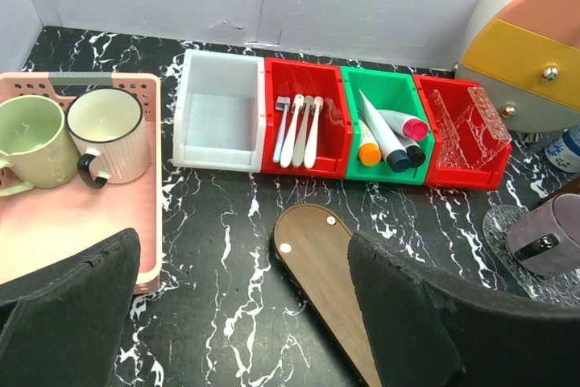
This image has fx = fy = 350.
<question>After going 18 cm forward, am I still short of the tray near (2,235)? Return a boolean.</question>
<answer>False</answer>
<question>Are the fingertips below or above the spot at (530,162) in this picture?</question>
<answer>In the picture, the fingertips are below the spot at (530,162).</answer>
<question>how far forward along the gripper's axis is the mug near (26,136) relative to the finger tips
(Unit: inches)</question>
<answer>About 10 in, forward only.</answer>
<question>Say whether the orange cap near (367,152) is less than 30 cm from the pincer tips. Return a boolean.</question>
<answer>False</answer>
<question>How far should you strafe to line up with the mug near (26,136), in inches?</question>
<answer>About 11 in to the left, I think.</answer>
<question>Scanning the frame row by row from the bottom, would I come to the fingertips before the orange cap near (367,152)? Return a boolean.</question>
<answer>True.</answer>
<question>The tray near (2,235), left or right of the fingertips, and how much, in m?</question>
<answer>0.29 m to the left or so.</answer>
